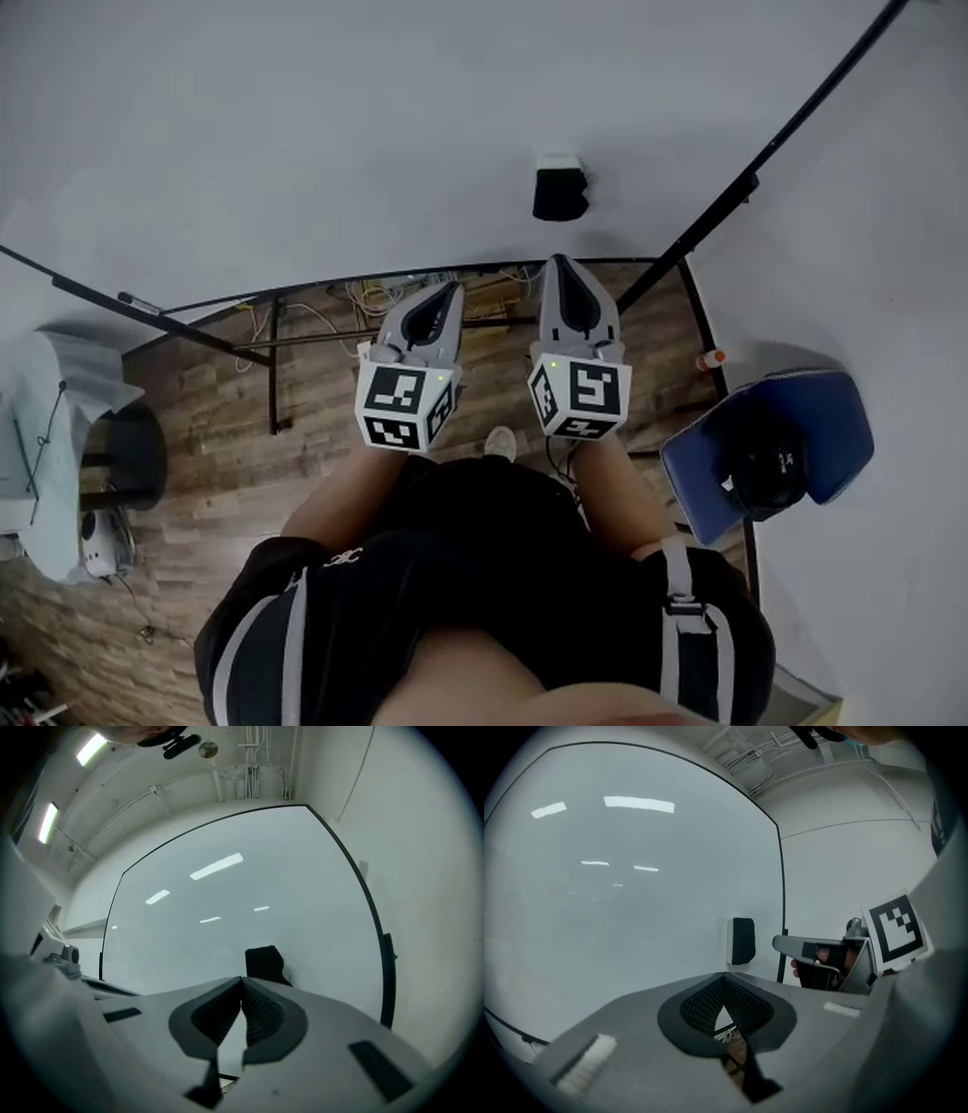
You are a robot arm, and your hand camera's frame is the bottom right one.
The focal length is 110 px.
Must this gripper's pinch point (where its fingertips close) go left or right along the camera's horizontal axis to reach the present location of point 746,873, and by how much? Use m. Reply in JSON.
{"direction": "right", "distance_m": 0.055}

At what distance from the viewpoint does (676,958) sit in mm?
194

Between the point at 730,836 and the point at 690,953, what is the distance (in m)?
0.33

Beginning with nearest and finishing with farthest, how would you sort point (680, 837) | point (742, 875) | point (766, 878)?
point (680, 837)
point (742, 875)
point (766, 878)

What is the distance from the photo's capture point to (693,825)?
221 mm

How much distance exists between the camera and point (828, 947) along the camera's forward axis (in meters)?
0.11

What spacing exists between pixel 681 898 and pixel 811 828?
4.835 feet

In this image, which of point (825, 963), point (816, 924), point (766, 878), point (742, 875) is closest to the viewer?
point (825, 963)

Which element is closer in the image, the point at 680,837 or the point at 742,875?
the point at 680,837

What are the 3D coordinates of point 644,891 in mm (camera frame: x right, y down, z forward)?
(-136, -46, 166)

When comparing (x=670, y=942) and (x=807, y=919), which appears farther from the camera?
(x=807, y=919)

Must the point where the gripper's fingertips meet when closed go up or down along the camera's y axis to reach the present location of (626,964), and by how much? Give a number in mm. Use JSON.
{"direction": "down", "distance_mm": 22}

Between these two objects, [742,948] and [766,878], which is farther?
[766,878]

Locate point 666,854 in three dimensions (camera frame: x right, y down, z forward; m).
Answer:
(-0.113, -0.122, 0.188)

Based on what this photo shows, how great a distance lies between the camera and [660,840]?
0.18 metres

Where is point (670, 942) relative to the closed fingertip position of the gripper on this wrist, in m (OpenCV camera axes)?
(-0.106, -0.009, 0.082)

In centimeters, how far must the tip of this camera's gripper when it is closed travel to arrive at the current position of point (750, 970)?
24.1

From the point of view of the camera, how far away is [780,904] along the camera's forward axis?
443 mm

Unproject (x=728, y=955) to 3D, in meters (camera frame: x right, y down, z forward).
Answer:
(0.005, 0.089, 0.264)

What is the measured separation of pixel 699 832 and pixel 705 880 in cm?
12.3

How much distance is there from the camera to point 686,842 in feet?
0.69

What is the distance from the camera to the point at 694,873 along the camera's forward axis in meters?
0.22

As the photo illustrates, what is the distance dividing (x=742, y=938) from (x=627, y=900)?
0.23 m

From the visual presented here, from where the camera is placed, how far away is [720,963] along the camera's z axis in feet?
0.83

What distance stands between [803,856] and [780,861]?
2.495 feet

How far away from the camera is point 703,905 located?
235 millimetres
